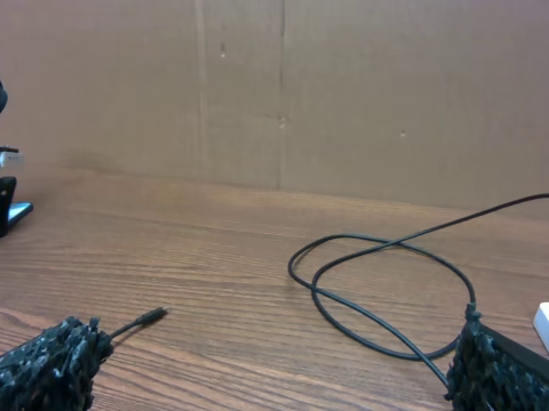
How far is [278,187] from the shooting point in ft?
2.175

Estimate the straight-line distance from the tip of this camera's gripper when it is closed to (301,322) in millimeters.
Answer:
279

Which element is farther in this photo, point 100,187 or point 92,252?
point 100,187

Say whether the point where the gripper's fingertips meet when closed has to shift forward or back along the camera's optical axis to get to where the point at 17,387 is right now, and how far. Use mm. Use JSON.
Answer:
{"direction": "back", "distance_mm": 28}

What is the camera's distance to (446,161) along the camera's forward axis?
0.571 meters

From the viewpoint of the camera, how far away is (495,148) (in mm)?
546

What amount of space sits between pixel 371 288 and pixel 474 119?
0.315 meters

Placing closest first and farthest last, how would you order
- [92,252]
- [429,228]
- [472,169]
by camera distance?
[92,252] → [429,228] → [472,169]

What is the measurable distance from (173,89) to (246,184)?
0.208m

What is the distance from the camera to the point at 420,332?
347mm

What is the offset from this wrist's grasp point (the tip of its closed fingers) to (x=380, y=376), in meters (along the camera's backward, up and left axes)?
(-0.209, -0.107, -0.086)

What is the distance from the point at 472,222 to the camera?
1.802 feet

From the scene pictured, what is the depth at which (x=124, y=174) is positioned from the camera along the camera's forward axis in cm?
73.1

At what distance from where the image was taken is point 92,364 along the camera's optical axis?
0.093 m

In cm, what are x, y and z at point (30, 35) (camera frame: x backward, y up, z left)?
(-67.7, 31.1, 44.6)

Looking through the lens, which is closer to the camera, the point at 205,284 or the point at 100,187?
the point at 205,284

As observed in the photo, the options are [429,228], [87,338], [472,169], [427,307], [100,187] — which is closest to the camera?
[87,338]

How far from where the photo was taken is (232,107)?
0.629m

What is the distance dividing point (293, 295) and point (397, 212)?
0.859ft

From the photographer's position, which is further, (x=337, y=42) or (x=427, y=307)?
(x=337, y=42)

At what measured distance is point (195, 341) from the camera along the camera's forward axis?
339mm

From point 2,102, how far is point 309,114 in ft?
1.458

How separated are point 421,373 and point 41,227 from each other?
0.520m

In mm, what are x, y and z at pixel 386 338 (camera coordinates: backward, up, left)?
(-341, -123, -103)

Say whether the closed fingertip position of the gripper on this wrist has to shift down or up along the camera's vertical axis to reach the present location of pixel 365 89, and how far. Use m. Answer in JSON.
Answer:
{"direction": "up", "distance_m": 0.211}

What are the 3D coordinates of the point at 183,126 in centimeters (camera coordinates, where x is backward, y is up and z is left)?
(-66.6, 14.2, 16.2)

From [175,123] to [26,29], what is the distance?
323 millimetres
